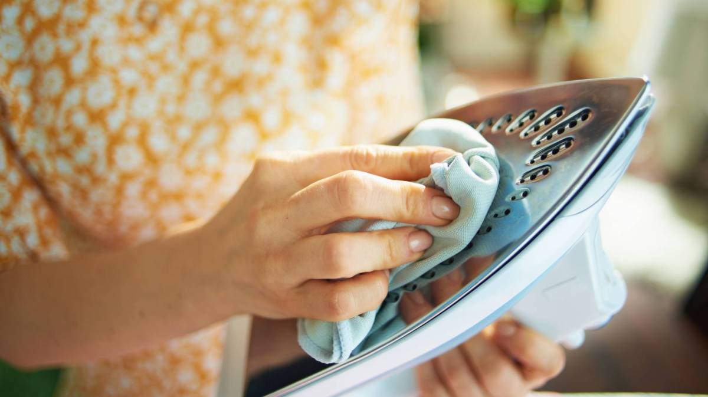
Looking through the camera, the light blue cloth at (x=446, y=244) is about 13.1 inches away.
